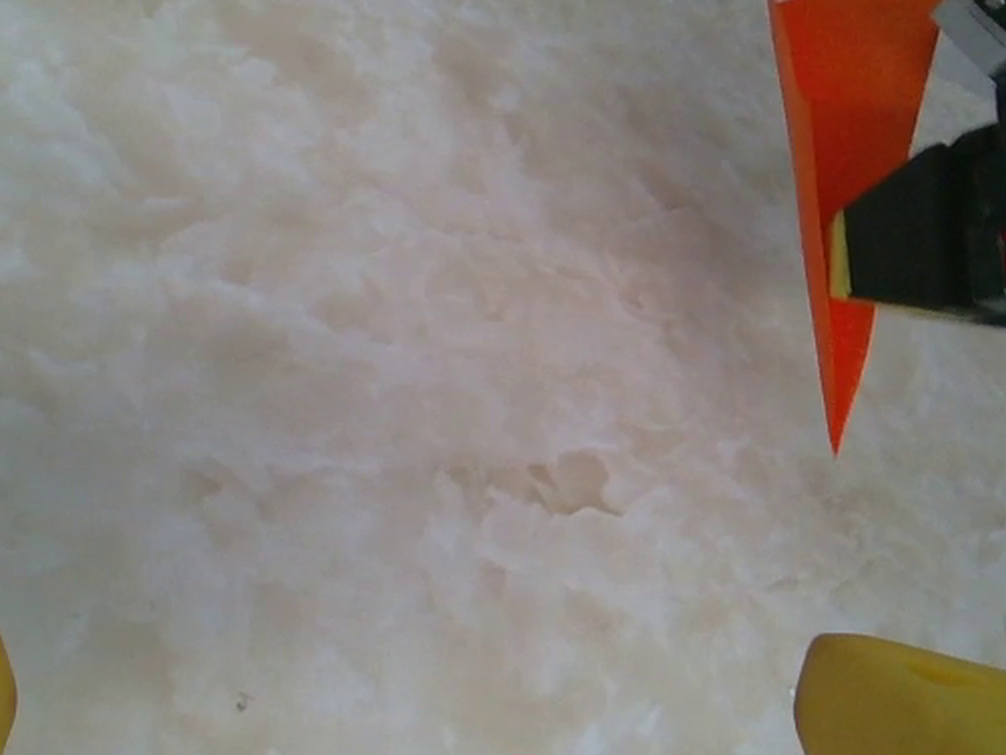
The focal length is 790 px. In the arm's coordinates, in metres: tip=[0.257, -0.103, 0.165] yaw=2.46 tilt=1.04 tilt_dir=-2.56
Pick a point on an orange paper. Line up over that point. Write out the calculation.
Orange paper: pixel (854, 41)
Where the gripper would land: (148, 751)
Offset right in the picture: about 0.205 m
Offset up in the picture: about 0.252 m
Picture right, in the arm's axes = (cos(yaw), sin(yaw)) = (cos(2.46), sin(2.46)) = (-0.777, 0.630)
Picture up, in the arm's axes = (-sin(yaw), cos(yaw)) = (-0.630, -0.777)
Move = offset right * picture right + offset up * picture up = 0.205 * (-0.777, 0.630) + 0.252 * (-0.630, -0.777) = (-0.318, -0.067) m
Target = tip + move = (0.257, -0.103) + (-0.318, -0.067) = (-0.061, -0.170) m
Length of the move = sqrt((-0.318)^2 + (-0.067)^2) = 0.325 m
Lined up already (within 0.02 m)? 0.325 >= 0.02, so no
